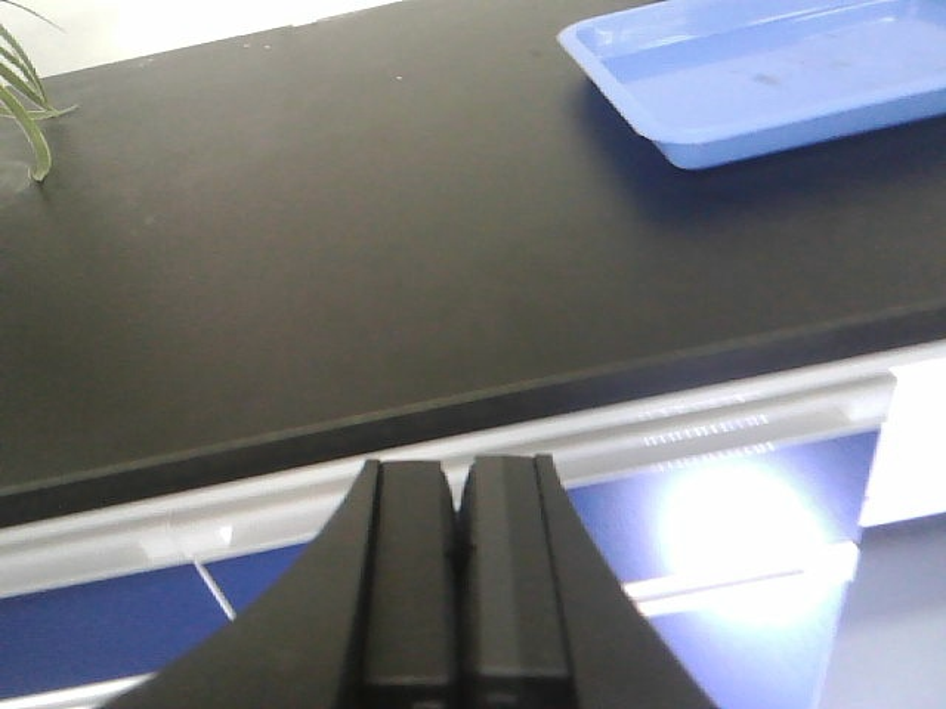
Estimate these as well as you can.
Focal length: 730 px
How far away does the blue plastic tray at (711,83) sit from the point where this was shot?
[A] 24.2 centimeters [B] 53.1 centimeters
B
